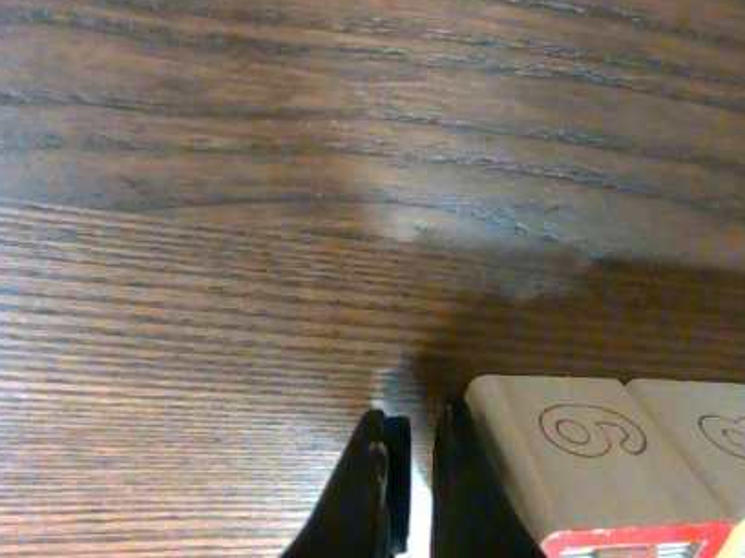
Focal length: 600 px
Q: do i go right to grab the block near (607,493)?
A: Yes
